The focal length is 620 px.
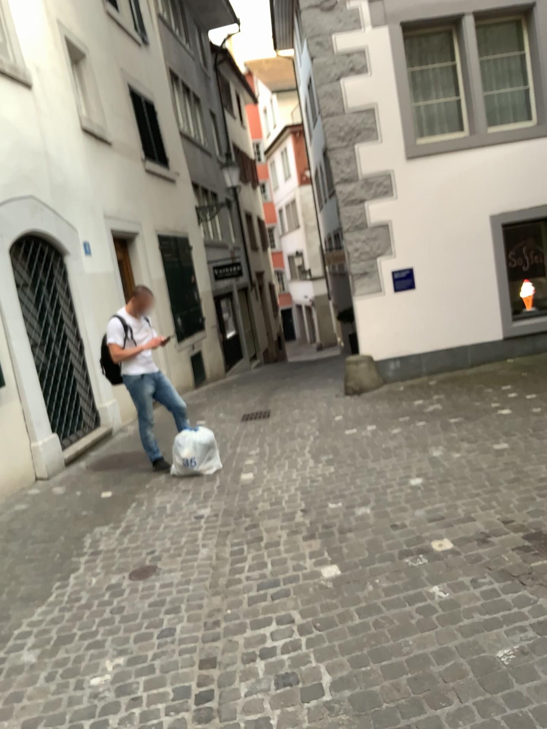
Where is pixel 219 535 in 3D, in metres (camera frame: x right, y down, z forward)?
(-0.35, 1.09, 3.88)

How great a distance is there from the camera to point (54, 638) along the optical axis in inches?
117

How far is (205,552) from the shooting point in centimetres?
365

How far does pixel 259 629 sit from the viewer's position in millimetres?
2736

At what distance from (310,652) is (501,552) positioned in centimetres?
105

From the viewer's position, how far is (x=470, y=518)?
334 centimetres

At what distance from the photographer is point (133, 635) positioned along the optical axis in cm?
288

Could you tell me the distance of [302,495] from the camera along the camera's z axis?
14.1 ft

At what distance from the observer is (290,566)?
3.25 m

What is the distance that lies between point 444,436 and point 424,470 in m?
0.78

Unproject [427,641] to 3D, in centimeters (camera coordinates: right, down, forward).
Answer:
(59, 108, 239)

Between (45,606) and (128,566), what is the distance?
506mm

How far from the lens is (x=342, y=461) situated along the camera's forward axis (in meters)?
4.86

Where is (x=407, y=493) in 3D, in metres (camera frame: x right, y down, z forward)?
(0.84, 0.83, 3.91)

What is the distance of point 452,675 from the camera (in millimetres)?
2180
